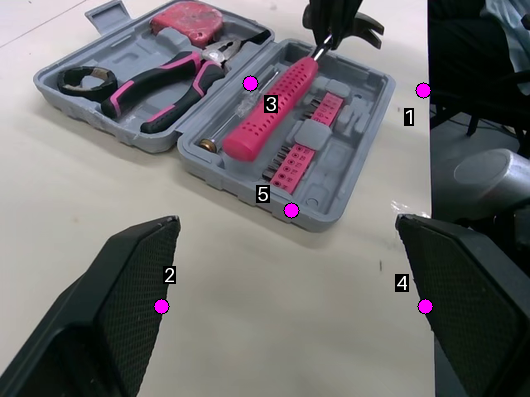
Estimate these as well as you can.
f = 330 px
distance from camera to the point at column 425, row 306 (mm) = 87
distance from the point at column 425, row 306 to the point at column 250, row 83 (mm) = 237
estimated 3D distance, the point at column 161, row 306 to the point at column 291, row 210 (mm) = 122
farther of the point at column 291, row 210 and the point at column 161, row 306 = point at column 291, row 210
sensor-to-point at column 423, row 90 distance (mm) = 345
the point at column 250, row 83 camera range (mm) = 279
